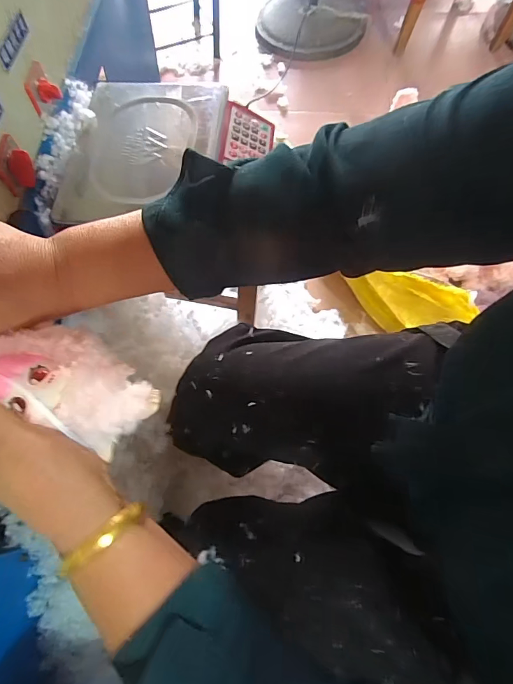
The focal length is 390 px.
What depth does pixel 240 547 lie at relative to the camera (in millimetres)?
411

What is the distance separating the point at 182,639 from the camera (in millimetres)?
205

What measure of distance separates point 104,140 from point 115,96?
100 millimetres

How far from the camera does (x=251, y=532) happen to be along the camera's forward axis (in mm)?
422

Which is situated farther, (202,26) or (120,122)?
(202,26)

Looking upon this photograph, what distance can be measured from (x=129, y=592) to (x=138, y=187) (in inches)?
19.55

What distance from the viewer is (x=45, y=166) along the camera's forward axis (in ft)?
1.727

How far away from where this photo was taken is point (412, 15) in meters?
1.348

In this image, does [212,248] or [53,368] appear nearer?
[53,368]

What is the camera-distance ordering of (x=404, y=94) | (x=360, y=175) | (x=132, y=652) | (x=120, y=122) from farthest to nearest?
(x=404, y=94), (x=120, y=122), (x=360, y=175), (x=132, y=652)

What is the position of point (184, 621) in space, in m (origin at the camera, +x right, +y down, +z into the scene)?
(-0.040, 0.149, 0.211)

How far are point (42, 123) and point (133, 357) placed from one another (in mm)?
389

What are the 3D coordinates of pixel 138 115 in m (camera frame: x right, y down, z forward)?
(-0.190, -0.361, 0.586)

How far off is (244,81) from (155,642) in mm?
1665

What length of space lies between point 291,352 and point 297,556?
0.207 meters

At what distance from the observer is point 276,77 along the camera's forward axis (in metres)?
1.433

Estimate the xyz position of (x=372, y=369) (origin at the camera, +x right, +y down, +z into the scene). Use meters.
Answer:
(0.120, 0.028, 0.440)

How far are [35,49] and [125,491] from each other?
688 millimetres

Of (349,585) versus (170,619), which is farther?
(349,585)

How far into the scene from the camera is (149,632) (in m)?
0.206

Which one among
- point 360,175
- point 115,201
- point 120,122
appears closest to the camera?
point 360,175

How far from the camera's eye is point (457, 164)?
222 millimetres

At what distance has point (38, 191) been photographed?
518 millimetres
